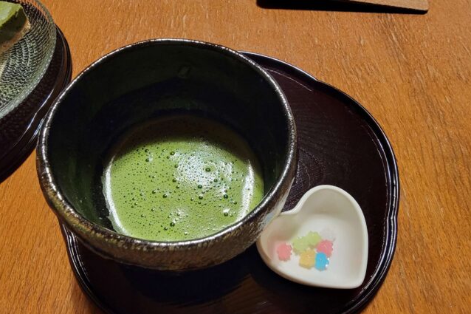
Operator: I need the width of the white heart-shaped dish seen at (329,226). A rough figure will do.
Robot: 6 centimetres.
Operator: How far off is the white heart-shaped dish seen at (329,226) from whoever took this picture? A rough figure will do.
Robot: 25 centimetres.
